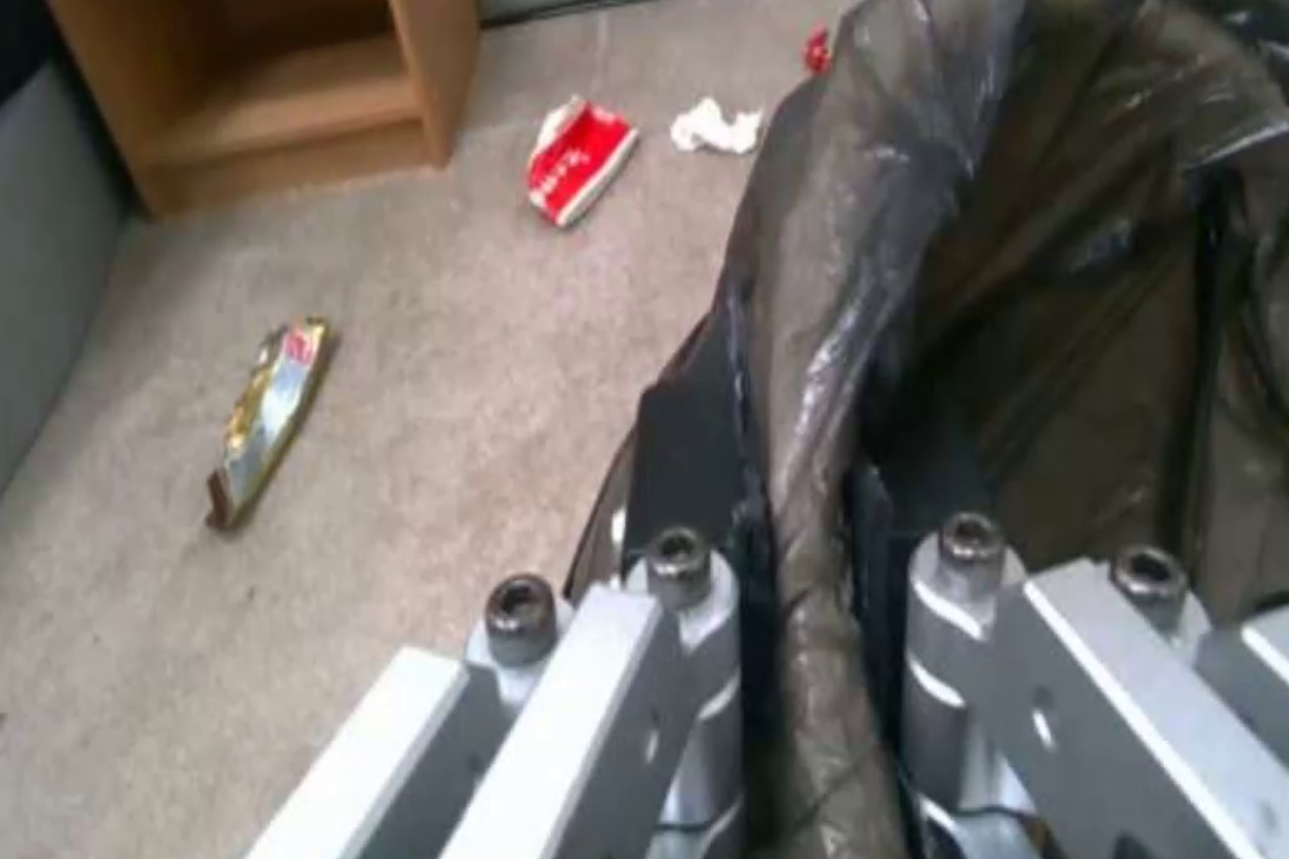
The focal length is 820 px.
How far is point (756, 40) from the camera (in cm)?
117.3
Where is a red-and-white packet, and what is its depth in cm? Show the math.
Location: (586, 145)
Edges: (538, 208), (605, 110)
Size in the image = √((605 − 538)² + (208 − 110)²) = 119 px
Actual size ≈ 14.4 cm
Distance from the camera = focal length × actual size / size in the image = 820 × 14.4 / 119 = 99.2 cm
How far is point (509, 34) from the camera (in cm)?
128.2
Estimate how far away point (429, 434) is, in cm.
77.3
